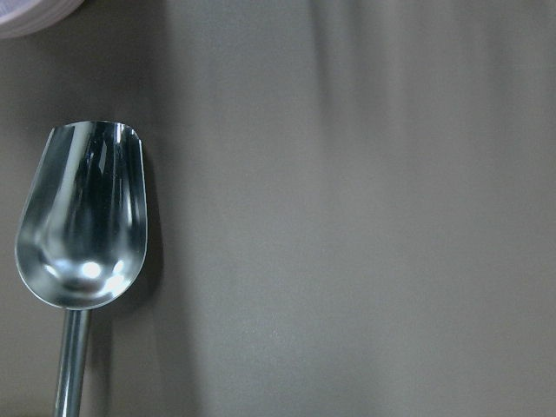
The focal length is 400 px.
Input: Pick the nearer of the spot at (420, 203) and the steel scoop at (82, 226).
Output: The steel scoop at (82, 226)
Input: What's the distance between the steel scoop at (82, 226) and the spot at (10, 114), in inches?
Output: 4.7 in
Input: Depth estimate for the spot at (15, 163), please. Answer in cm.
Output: 33.5 cm
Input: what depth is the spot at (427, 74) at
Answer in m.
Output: 0.342 m
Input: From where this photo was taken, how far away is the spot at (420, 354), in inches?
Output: 14.6 in
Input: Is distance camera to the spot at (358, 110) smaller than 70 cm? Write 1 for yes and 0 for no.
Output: 1
